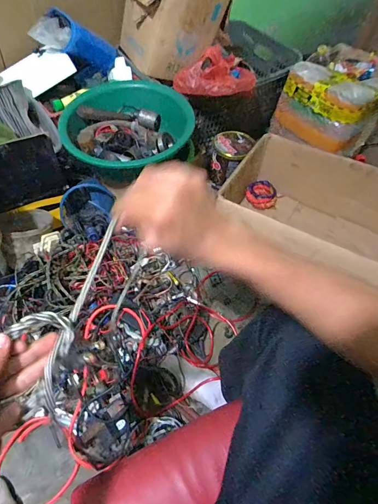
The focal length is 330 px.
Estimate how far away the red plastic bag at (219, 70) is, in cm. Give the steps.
Edge pixels: (173, 79), (256, 79)
Physical size: about 24.2 cm
Size in the image = 256 - 173 = 83 px
Distance = focal length * physical size / size in the image = 330 * 24.2 / 83 = 96.2 cm
